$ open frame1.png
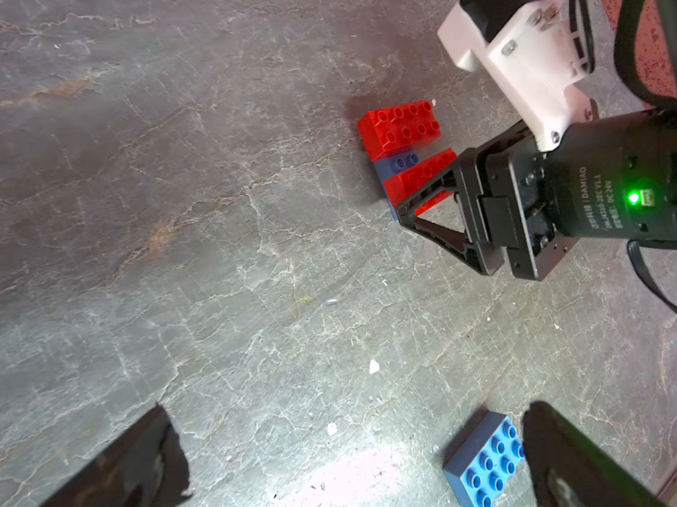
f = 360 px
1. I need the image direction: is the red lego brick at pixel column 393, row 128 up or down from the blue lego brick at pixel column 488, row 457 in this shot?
up
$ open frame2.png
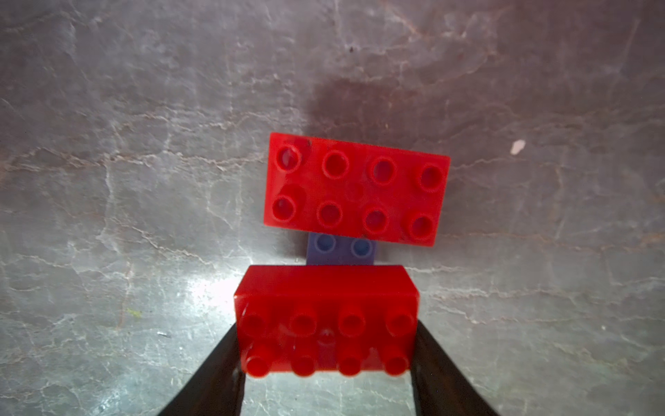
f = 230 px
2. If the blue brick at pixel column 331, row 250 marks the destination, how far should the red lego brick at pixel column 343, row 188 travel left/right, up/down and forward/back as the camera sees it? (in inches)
left by 0.1, down by 0.9, forward by 0.9
